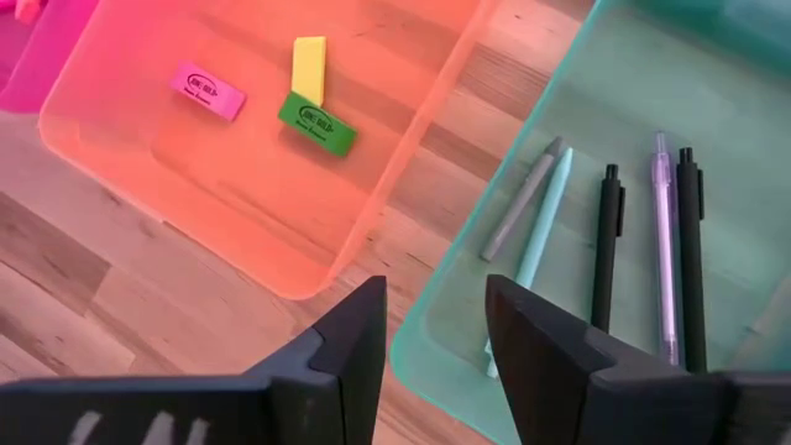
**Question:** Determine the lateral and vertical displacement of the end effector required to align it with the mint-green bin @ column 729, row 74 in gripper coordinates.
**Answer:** right: 7.2 in, up: 2.2 in

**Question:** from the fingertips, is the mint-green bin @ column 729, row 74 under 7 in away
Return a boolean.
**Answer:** false

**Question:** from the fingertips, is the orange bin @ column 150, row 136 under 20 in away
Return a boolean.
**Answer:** true

